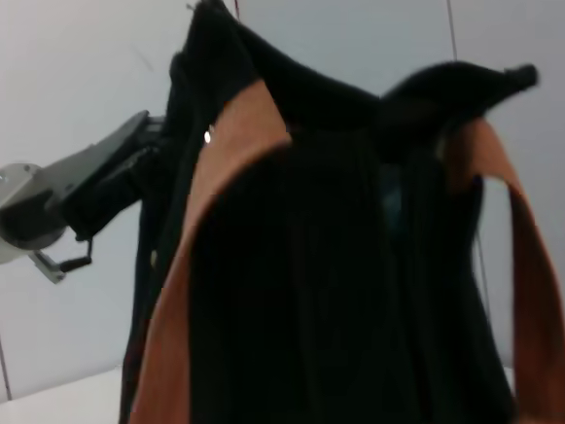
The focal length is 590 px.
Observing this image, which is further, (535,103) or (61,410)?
(61,410)

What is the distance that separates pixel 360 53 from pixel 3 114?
43.9cm

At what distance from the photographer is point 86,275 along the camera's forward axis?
786 millimetres

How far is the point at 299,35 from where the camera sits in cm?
79.6

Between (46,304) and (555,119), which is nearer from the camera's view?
(555,119)

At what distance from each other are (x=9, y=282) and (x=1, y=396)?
13.9 centimetres

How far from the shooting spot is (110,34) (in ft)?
2.595

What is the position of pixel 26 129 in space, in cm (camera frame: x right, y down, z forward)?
(-31.6, -10.2, 74.1)

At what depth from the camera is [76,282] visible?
30.69 inches

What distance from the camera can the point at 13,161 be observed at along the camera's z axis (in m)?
0.734

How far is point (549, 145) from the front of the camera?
54.3 cm

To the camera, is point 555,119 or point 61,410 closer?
point 555,119

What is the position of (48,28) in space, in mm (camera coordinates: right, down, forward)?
(-294, -230, 751)

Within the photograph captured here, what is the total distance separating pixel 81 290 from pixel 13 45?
0.318 meters

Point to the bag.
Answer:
[335, 299]

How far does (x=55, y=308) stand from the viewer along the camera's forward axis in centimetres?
76.8

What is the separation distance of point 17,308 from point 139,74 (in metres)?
0.343

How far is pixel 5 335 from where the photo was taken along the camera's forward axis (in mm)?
737
